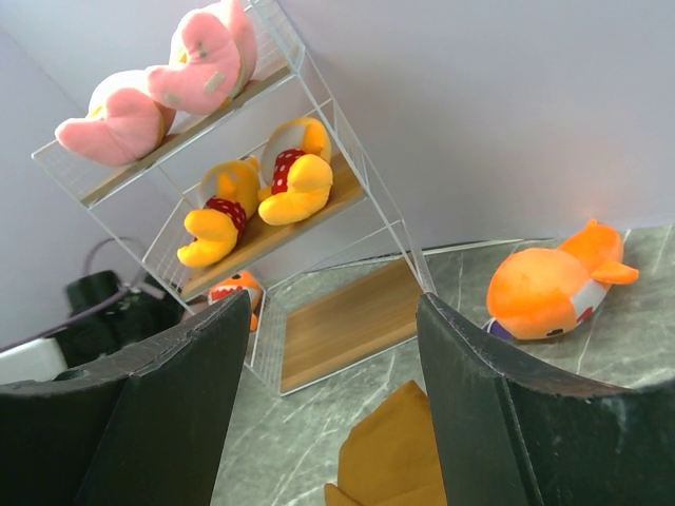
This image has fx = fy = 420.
If the wrist camera were rolled a half turn about its viewing axis before the shot, which side of the orange shark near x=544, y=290 would the yellow toy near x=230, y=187 appear on, right or left?
A: left
B: right
B
In which direction, leftward or rightward from the camera, would a sideways sweep of the orange shark bring it into contact with the yellow toy?
A: rightward
B: leftward
B
